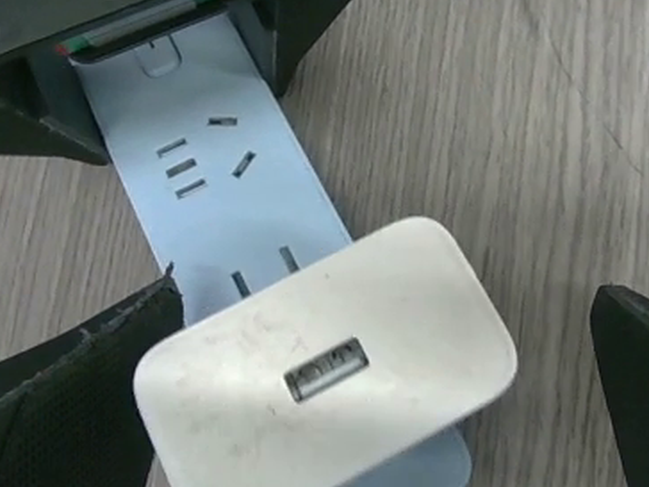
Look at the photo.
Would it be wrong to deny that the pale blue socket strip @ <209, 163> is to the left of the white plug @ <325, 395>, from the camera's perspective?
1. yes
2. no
1. yes
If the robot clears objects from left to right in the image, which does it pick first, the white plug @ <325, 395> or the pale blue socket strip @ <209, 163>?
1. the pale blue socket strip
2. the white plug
1. the pale blue socket strip
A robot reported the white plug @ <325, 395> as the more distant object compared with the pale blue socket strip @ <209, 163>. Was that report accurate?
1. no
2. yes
1. no
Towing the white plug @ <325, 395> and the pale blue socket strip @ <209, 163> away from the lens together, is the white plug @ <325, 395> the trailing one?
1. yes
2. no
1. yes
